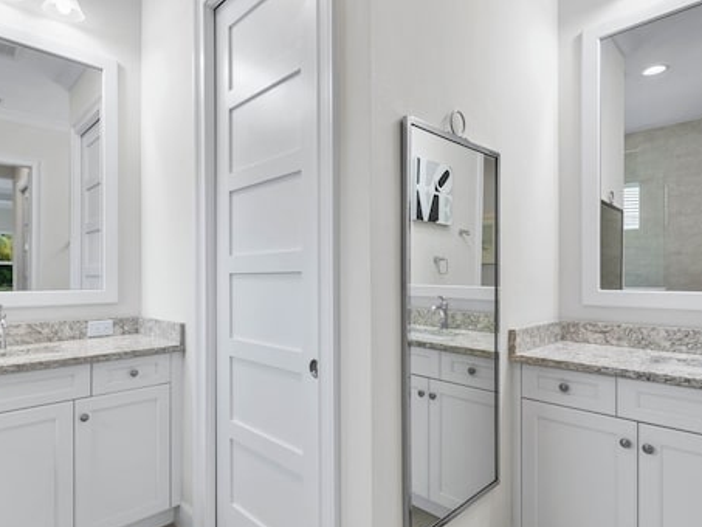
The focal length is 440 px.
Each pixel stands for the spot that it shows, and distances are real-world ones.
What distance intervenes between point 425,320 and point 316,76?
2.83 feet

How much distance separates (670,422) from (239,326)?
5.33 ft

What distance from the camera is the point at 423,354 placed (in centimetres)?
145

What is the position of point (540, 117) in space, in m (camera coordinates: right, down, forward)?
(0.88, -0.68, 2.14)

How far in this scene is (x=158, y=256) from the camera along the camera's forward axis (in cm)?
229

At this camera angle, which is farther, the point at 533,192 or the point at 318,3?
the point at 533,192

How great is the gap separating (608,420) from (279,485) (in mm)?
1254

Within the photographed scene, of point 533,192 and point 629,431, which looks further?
point 533,192

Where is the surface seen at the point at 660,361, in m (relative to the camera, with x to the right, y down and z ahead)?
(1.19, 0.38, 1.76)

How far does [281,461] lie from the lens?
1.59m

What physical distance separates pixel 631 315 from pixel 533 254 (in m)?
0.53

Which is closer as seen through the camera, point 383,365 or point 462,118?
point 383,365

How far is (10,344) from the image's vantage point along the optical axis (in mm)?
1993

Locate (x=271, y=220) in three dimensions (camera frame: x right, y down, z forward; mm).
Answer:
(-305, -161, 1679)

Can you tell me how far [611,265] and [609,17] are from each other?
3.80 feet

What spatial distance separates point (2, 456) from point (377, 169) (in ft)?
5.72

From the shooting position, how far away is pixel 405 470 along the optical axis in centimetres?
134

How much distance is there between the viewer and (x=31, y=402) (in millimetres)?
1665

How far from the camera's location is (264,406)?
1.70 meters

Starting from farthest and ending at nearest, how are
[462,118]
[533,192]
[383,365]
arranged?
[533,192]
[462,118]
[383,365]

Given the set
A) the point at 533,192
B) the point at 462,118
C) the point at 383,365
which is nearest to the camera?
the point at 383,365

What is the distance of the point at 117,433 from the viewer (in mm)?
1895

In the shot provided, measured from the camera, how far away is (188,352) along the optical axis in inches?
81.1
